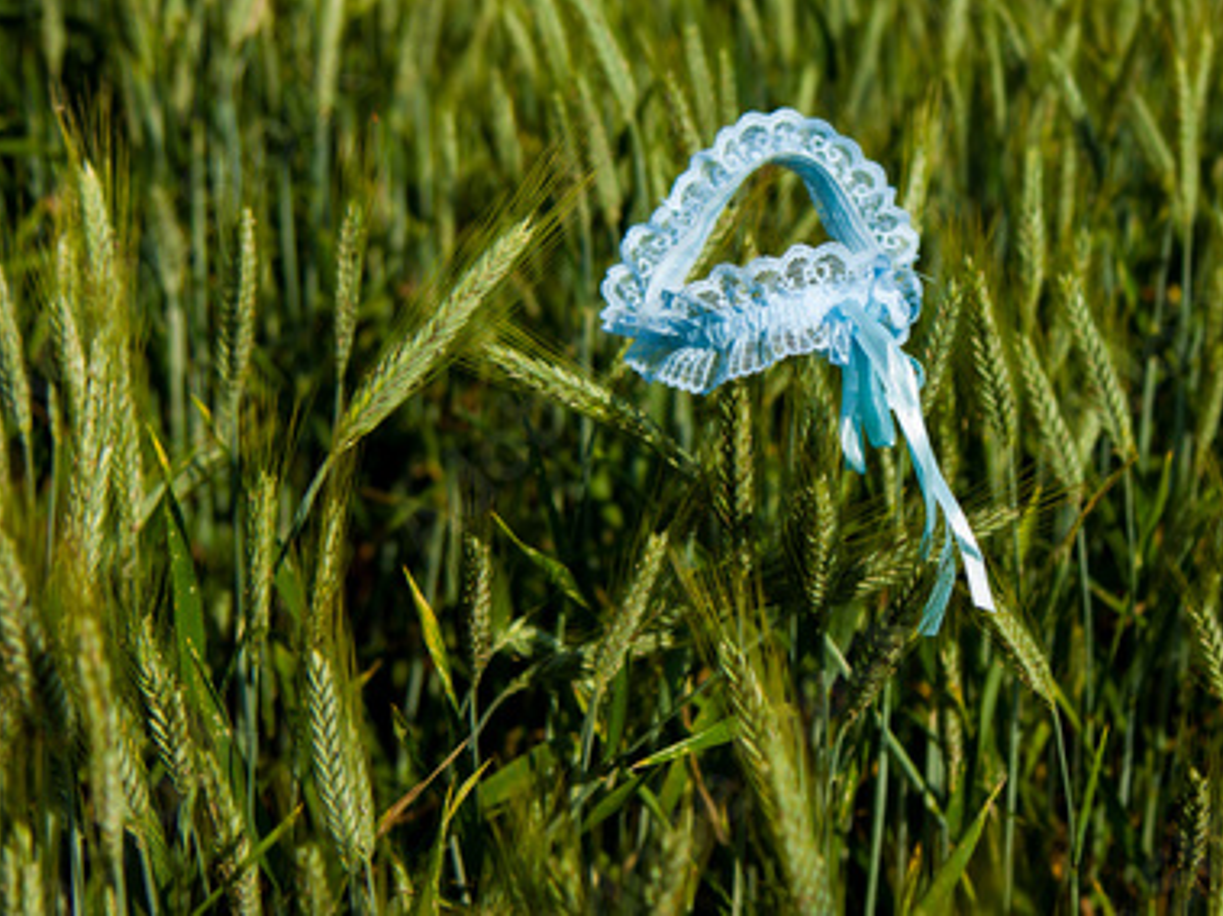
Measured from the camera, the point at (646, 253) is 82.1 cm away.
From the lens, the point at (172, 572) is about 89.3 cm away.
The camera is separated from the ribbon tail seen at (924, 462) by 80.8 cm.
